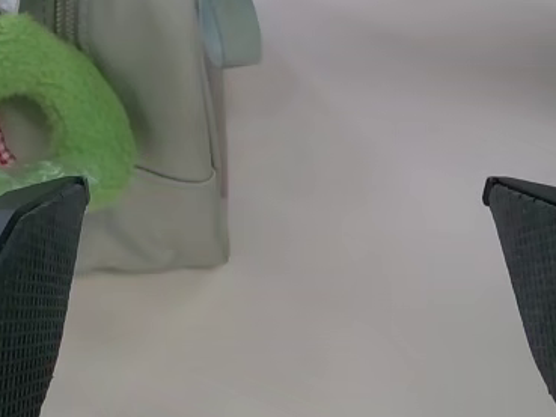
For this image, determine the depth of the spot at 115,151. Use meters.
0.171 m

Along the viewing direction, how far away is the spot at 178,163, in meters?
0.197 m

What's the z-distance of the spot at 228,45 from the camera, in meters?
0.226 m

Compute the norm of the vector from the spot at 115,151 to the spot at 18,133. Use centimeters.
2.7 cm

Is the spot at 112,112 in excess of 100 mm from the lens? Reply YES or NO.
YES

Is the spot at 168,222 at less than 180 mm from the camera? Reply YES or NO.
NO

